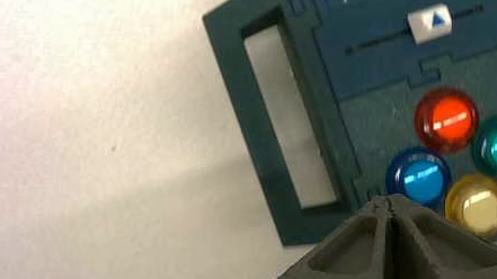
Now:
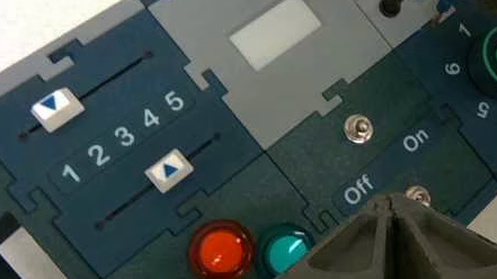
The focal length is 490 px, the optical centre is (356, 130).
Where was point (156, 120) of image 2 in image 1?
out of view
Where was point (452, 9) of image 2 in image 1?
out of view
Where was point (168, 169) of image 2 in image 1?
[435, 20]
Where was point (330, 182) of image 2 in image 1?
out of view
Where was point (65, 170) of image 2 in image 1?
out of view
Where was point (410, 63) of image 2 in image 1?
out of view
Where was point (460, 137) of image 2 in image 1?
out of view
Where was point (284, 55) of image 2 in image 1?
out of view
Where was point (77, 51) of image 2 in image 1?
out of view
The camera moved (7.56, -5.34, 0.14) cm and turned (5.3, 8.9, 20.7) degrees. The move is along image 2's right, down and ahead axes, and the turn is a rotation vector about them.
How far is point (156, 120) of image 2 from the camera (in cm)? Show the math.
In image 1: out of view, so can't triangulate
Depth by eye ≈ 25.1 cm
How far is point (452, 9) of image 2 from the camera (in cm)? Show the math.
In image 1: out of view, so can't triangulate
Depth by eye ≈ 31.4 cm
